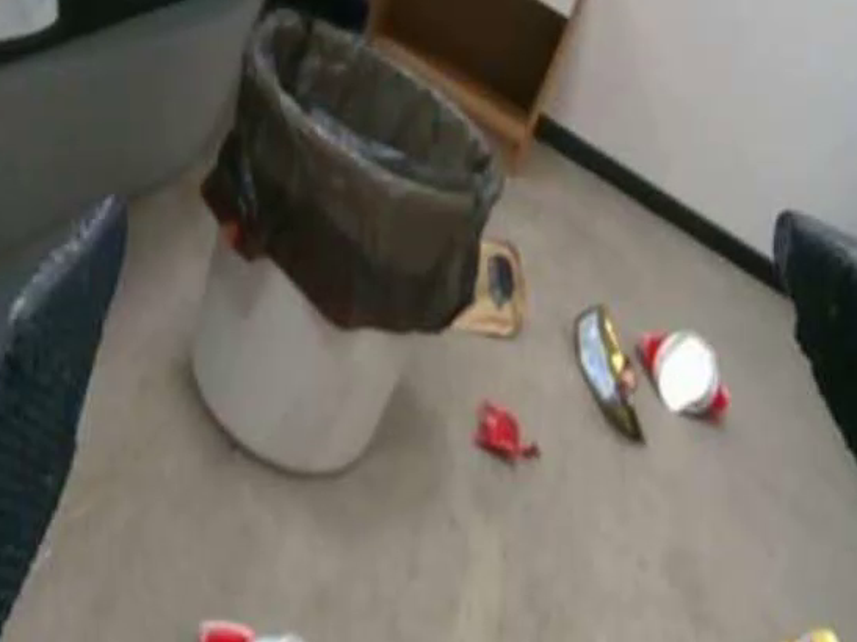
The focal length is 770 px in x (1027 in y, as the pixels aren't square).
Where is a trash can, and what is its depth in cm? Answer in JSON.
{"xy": [353, 188], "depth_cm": 59.4}
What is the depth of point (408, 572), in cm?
69.4
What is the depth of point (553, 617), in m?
0.73
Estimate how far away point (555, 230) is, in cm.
149.2
